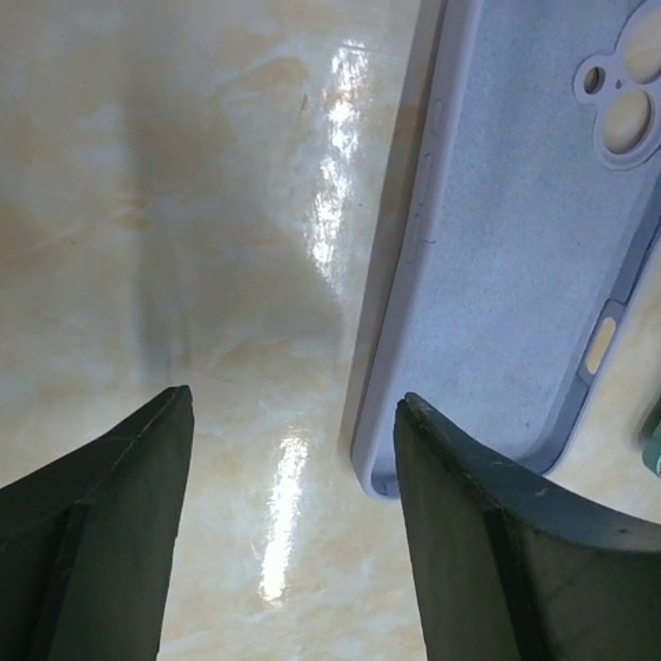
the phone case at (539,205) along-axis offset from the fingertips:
4.9 cm
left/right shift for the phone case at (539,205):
right by 6.9 cm
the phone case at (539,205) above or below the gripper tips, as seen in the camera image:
above
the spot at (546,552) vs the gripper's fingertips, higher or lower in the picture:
lower
